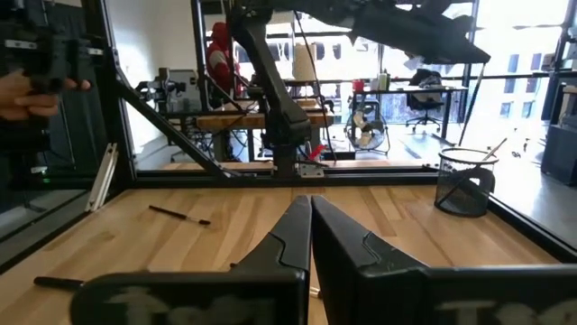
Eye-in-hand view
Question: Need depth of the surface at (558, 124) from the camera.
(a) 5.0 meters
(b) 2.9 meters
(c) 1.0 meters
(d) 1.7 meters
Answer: (b) 2.9 meters

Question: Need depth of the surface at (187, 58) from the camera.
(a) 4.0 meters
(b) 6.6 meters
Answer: (a) 4.0 meters

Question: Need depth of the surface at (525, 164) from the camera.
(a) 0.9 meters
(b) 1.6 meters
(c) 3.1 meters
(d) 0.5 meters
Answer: (c) 3.1 meters

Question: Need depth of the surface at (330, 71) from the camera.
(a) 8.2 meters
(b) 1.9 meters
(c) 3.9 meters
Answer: (c) 3.9 meters

